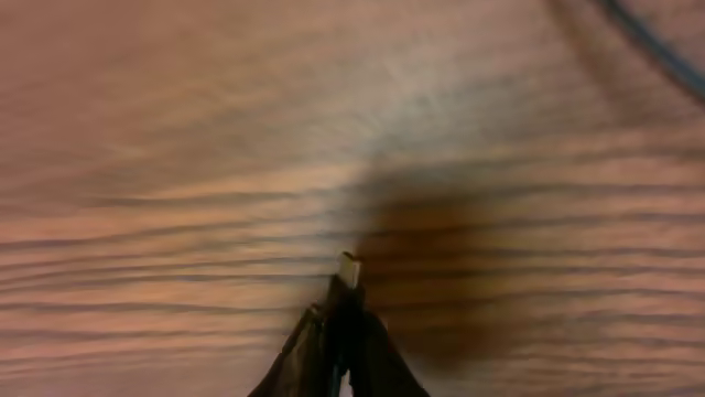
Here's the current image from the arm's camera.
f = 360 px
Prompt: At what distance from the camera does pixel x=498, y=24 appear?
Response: 10.5 centimeters.

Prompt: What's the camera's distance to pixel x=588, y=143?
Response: 10.2 centimeters.

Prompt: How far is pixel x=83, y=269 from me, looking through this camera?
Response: 12.2 centimeters.

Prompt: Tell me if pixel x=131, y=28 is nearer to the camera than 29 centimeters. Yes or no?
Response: Yes.

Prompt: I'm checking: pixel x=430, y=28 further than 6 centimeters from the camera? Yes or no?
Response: Yes.

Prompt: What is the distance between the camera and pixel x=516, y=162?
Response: 10.5 centimeters.

